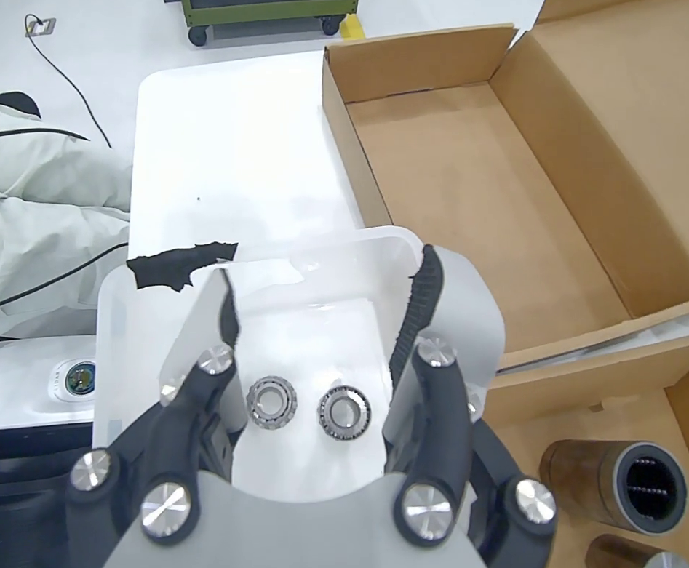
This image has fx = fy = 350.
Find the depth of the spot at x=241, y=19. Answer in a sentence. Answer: In camera coordinates, the spot at x=241, y=19 has a depth of 1191 millimetres.
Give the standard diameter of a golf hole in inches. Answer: 4.25 inches
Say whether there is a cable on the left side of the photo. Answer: Yes, a thin dark cable is visible on the left side.
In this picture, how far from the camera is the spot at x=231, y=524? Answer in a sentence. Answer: Measured from the camera, the spot at x=231, y=524 is 56 millimetres away.
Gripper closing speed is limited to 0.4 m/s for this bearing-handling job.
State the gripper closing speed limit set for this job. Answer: 0.4 m/s
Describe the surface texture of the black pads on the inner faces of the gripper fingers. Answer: ridged, with ragged edges
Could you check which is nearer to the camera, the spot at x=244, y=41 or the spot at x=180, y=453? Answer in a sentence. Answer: Between the spot at x=180, y=453 and the spot at x=244, y=41, the nearer to the camera turns out to be the spot at x=180, y=453.
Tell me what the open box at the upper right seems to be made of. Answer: It seems to be made of brown cardboard.
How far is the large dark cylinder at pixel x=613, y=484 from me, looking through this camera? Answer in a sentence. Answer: The large dark cylinder at pixel x=613, y=484 has a depth from the camera of 195 millimetres.
